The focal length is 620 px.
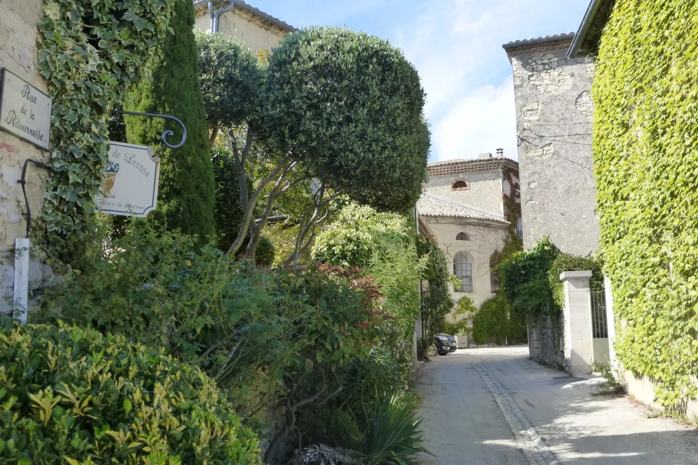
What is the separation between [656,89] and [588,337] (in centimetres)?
682

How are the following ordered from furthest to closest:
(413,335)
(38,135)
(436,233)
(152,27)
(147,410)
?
(436,233)
(413,335)
(152,27)
(38,135)
(147,410)

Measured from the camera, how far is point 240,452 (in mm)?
2396

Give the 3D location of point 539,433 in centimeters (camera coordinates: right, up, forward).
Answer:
(250, -264, 816)

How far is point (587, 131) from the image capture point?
19766 mm

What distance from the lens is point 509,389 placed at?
12.3m

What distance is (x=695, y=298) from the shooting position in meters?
7.01

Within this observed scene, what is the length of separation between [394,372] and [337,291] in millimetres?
3042

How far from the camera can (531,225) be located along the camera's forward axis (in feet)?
64.3

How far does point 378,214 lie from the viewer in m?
13.7

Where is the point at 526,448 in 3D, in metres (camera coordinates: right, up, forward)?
(2.12, -2.58, 7.39)

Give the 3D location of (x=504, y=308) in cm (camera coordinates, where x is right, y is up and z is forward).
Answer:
(873, -429, 3488)

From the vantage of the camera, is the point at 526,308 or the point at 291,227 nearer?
the point at 291,227

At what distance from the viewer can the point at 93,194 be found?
407 centimetres

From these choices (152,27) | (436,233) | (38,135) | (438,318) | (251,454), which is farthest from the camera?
(436,233)

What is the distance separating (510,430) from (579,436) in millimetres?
1069

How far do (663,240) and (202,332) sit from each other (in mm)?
6169

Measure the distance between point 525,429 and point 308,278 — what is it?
487cm

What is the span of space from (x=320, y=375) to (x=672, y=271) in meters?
4.66

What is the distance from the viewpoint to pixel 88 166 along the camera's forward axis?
13.3ft

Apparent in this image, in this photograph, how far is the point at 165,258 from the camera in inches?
151

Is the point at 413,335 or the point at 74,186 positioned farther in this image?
the point at 413,335
